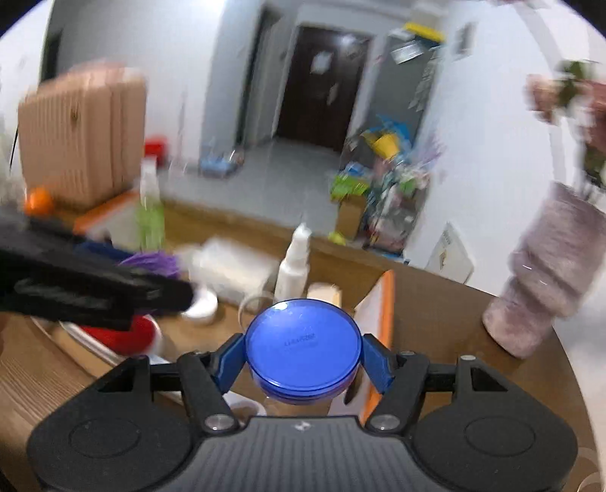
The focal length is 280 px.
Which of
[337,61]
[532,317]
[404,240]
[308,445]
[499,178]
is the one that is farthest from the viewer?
[337,61]

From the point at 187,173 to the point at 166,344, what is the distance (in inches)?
107.71

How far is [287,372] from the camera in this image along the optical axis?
118 mm

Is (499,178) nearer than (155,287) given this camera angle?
No

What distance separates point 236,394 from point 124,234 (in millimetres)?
239

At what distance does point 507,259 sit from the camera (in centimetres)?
67.6

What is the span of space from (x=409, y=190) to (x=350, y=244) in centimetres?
57.0

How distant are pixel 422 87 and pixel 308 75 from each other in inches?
88.91

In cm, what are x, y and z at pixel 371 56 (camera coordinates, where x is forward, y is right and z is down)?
(320.0, 100.1, -324.0)

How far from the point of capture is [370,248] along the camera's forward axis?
195.9 centimetres

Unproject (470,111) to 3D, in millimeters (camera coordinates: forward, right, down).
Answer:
(1109, 867, -848)

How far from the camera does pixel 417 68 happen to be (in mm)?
1941

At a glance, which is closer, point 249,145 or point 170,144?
point 170,144

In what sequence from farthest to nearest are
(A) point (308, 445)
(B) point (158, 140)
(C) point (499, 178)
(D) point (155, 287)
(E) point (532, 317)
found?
(B) point (158, 140) > (C) point (499, 178) > (E) point (532, 317) > (D) point (155, 287) > (A) point (308, 445)

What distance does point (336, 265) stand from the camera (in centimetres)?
29.0

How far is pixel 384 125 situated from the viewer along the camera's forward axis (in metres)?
2.057

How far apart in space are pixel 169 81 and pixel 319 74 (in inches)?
97.38

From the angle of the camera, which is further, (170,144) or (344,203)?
(170,144)

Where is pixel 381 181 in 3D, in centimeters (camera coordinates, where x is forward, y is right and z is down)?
(200.8, 58.0, -69.8)

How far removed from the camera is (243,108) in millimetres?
3008

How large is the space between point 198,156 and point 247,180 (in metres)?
0.550

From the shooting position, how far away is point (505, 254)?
0.688 metres

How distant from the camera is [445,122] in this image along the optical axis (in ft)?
4.827
